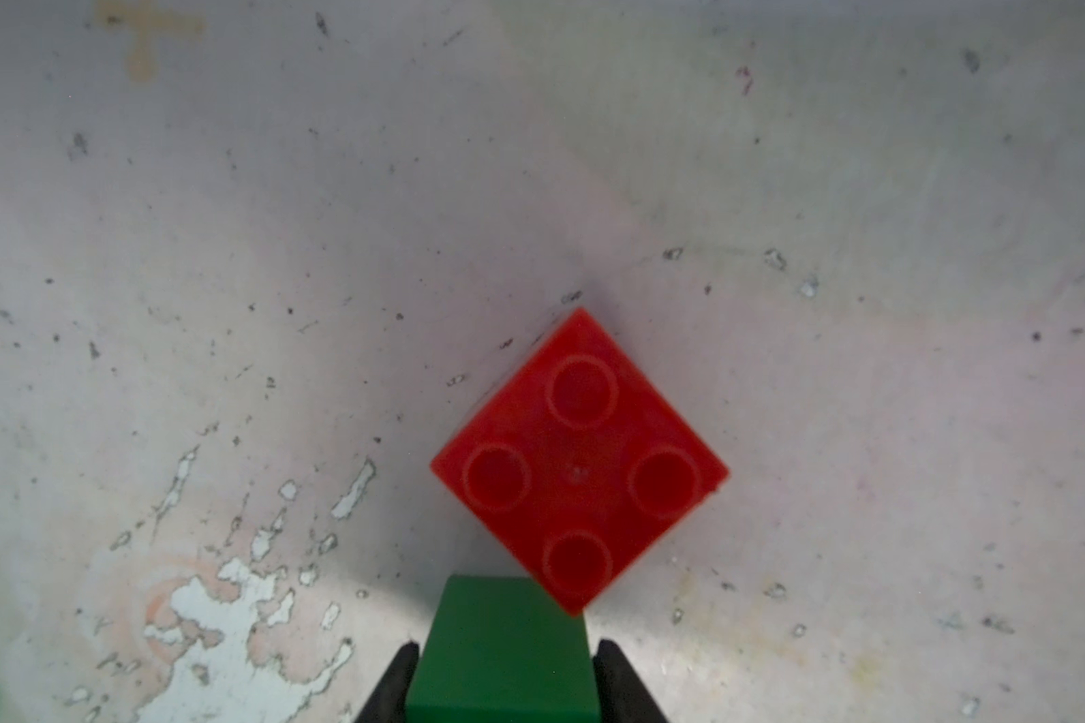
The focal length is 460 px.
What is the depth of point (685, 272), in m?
0.098
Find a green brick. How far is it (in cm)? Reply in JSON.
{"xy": [501, 707], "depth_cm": 6.7}
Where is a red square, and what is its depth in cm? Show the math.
Pixel: (578, 466)
Edges: (496, 535), (656, 390)
Size in the image = sqrt((656 - 496)**2 + (535 - 390)**2) = 216 px
True size ~ 3.1 cm
Distance = focal length * true size / size in the image = 460 * 3.1 / 216 = 6.6 cm
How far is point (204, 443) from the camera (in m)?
0.112
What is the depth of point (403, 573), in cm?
11.3
